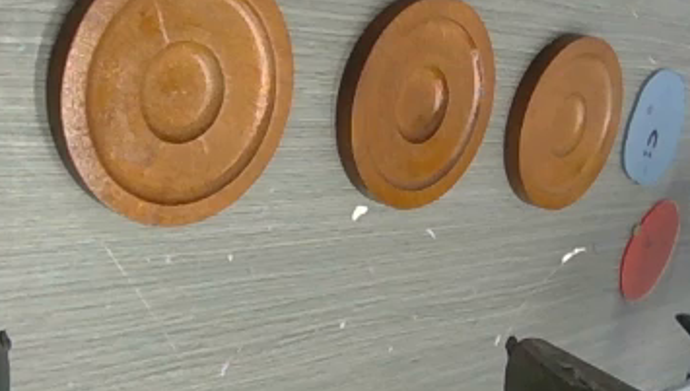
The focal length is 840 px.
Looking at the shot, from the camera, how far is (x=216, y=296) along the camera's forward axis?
383 millimetres

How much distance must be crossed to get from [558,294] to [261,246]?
29.6 centimetres

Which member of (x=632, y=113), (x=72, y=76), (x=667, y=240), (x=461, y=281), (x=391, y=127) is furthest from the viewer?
(x=667, y=240)

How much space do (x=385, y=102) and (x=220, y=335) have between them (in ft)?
0.456

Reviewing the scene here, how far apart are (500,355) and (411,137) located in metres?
0.208

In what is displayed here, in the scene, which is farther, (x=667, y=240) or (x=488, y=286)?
(x=667, y=240)

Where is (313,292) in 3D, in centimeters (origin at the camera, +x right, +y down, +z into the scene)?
(-1.7, 5.0, 43.0)

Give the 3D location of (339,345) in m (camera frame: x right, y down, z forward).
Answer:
(-0.004, 0.082, 0.457)

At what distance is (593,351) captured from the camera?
682 mm

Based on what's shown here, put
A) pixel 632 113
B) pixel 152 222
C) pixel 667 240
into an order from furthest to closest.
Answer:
pixel 667 240 > pixel 632 113 > pixel 152 222

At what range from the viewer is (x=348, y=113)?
40.3 centimetres

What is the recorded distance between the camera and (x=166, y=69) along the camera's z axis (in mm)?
325

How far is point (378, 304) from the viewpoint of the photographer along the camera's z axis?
1.544 feet

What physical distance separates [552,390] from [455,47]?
1.105 feet

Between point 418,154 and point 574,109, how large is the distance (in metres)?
0.146

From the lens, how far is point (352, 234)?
1.441 ft

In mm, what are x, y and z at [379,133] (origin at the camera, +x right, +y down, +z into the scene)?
(16, -30, 421)

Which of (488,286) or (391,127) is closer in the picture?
(391,127)

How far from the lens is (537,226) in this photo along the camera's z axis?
22.29 inches

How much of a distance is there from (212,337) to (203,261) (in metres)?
0.040

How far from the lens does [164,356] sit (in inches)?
14.61

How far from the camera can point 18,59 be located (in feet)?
0.947
